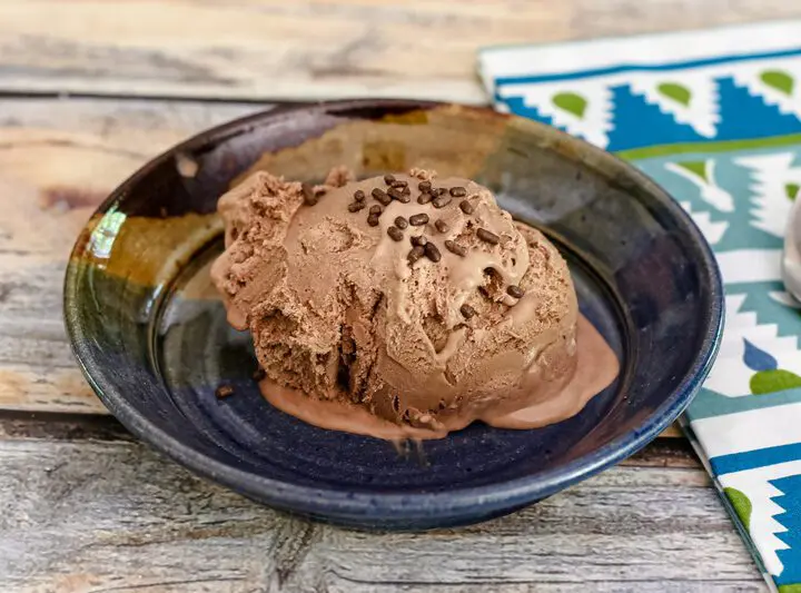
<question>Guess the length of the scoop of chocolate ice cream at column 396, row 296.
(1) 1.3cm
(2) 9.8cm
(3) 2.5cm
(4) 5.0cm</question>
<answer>2</answer>
